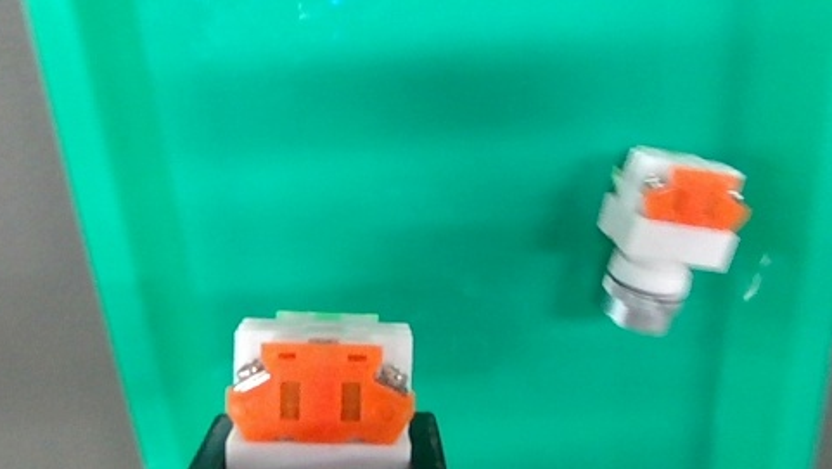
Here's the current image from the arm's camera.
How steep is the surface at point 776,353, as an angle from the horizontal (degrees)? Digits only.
70
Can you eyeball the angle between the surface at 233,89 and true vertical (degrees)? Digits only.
89
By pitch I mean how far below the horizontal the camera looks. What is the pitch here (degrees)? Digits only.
68
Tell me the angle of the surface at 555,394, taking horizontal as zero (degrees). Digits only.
0
